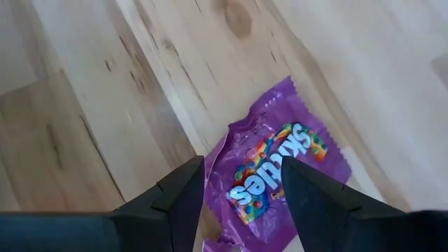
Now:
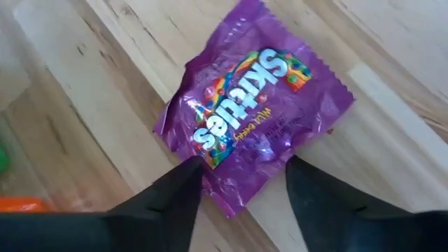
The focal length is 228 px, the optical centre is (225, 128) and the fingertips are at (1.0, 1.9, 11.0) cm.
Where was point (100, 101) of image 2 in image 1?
[119, 120]
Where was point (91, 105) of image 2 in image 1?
[107, 123]
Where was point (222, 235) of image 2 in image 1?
out of view
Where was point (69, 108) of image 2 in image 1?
[79, 118]
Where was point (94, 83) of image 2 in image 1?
[117, 102]
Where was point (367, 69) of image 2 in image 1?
[352, 152]
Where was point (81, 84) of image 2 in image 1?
[101, 98]
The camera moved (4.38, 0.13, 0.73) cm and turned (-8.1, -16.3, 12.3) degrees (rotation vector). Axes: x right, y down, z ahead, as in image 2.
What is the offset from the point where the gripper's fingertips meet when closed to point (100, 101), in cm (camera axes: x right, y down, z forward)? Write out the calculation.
Match in image 1: (119, 120)
Lens distortion: small
Corrected for the turn = (119, 120) rotated by (8.1, 16.3, -12.3) degrees = (187, 104)
Disparity in x = 187 − 100 = 87 px
Pixels from centre = 187 − 225 = -38 px
Depth = (focal length × move right − pixels from centre × move ahead) / disparity = (228 × 4.38 − (-38) × 0.73) / 87 = (998.64 − (-27.74)) / 87 = 1026.38 / 87 = 11.8 cm
Right of the camera = (x − centre x) × depth / focal length = (100 − 225) × 11.8 / 228 = -6.5 cm
Down from the camera = (y − centre y) × depth / focal length = (101 − 128) × 11.8 / 228 = -1.4 cm
From the fingertips = (right, down, depth) − fingertips = (-6.5, -1.4, 11.8) − (1.0, 1.9, 11.0) = (-7.5, -3.3, 0.8) cm
If I closed now, would that point be between the fingertips? no
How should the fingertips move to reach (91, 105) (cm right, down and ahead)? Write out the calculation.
Match in image 1: (107, 123)
Lens distortion: small
Corrected for the turn = (107, 123) rotated by (8.1, 16.3, -12.3) degrees = (178, 109)
Disparity in x = 178 − 91 = 87 px
Pixels from centre = 178 − 225 = -47 px
Depth = (focal length × move right − pixels from centre × move ahead) / disparity = (228 × 4.38 − (-47) × 0.73) / 87 = (998.64 − (-34.31)) / 87 = 1032.95 / 87 = 11.9 cm
Right of the camera = (x − centre x) × depth / focal length = (91 − 225) × 11.9 / 228 = -7.0 cm
Down from the camera = (y − centre y) × depth / focal length = (105 − 128) × 11.9 / 228 = -1.2 cm
From the fingertips = (right, down, depth) − fingertips = (-7.0, -1.2, 11.9) − (1.0, 1.9, 11.0) = (-8.0, -3.1, 0.9) cm
If I closed now, would that point be between the fingertips? no
